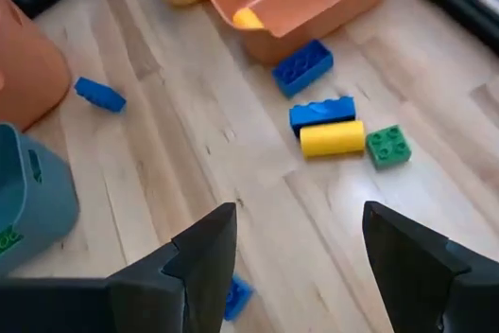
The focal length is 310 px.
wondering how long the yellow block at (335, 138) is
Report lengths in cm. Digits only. 6.0
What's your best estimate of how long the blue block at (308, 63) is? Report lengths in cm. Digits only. 6.8
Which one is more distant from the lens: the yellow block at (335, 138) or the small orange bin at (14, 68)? small orange bin
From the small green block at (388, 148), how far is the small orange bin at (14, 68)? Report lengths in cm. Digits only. 45.5
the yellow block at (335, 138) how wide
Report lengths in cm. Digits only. 2.9
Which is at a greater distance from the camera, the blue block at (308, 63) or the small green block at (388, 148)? blue block
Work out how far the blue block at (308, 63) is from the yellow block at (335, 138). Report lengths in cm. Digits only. 10.4
